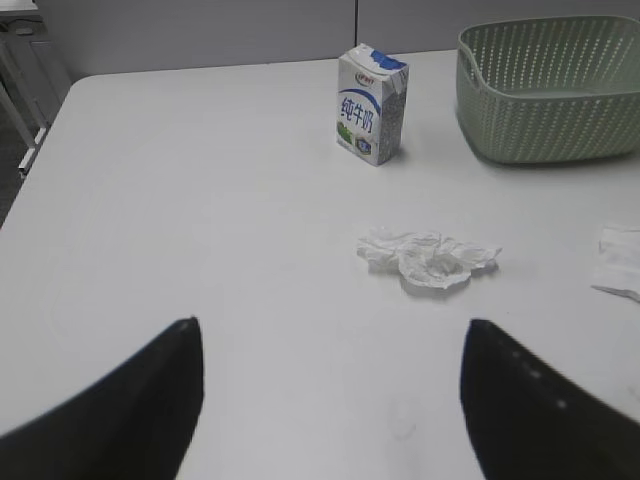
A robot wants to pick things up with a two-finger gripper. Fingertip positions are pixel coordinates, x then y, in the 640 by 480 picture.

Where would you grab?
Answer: [[335, 97], [420, 84]]

